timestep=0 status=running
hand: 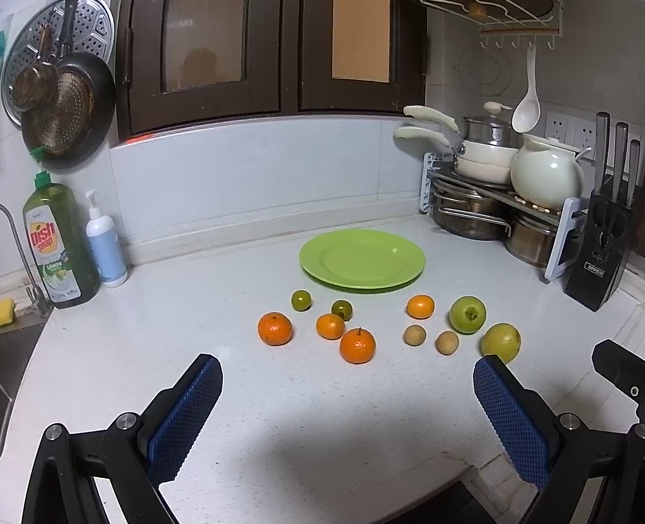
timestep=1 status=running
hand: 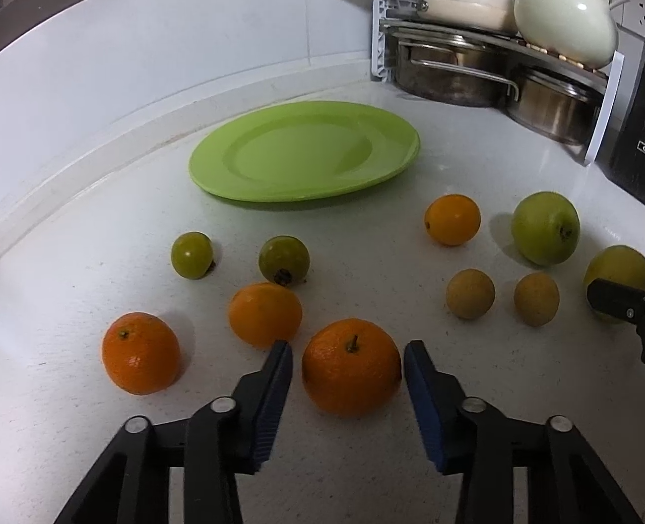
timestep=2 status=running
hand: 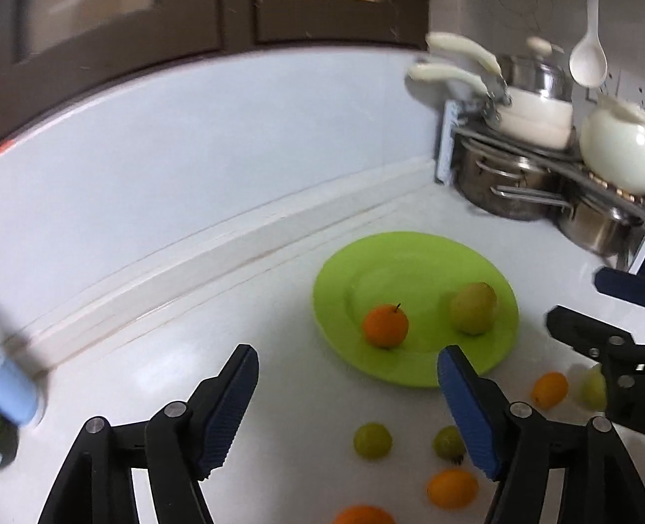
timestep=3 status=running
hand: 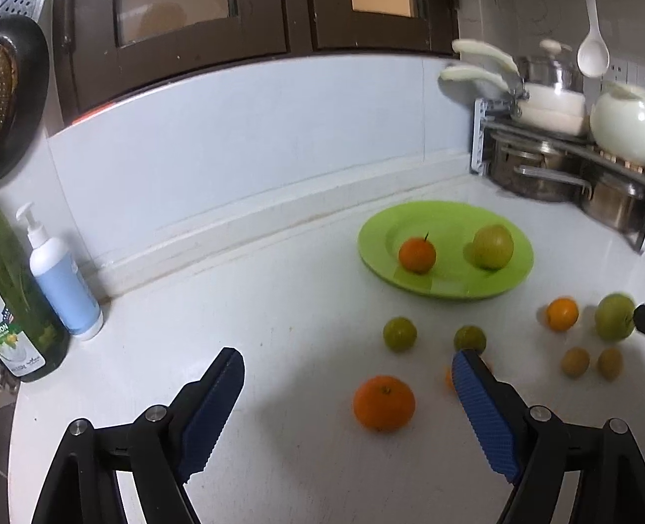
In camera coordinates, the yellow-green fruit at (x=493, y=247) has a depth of 29 cm.
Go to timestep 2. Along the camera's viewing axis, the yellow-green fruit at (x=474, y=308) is 25 cm out.
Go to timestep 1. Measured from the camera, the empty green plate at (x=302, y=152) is 28 cm away.
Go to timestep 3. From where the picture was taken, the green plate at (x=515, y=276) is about 28 cm away.
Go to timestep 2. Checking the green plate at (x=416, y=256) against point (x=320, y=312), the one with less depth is point (x=320, y=312).
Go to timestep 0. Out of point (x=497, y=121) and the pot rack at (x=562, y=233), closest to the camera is the pot rack at (x=562, y=233).
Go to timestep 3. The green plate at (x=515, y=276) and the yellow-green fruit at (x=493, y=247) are 4 cm apart.
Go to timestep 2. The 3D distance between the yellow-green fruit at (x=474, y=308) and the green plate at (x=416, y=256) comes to 13 cm.
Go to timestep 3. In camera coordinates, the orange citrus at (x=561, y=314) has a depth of 21 cm.
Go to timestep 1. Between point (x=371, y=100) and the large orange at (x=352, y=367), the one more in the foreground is the large orange at (x=352, y=367).
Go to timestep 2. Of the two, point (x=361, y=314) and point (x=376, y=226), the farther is point (x=376, y=226).
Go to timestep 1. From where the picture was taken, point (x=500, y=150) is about 29 cm away.
